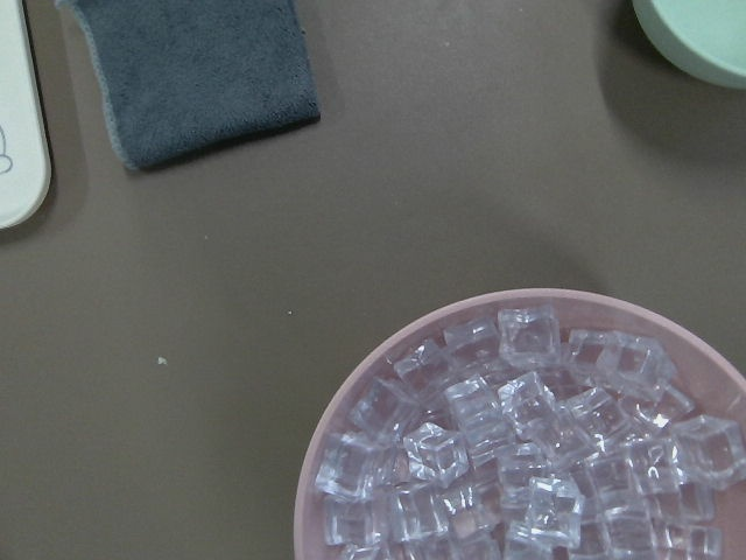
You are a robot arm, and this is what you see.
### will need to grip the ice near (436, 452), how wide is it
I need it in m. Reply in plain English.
The estimated width of the ice near (436, 452) is 0.028 meters.

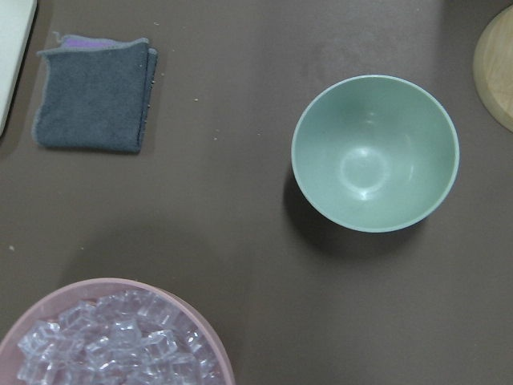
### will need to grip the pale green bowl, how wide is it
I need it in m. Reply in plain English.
The estimated width of the pale green bowl is 0.134 meters.

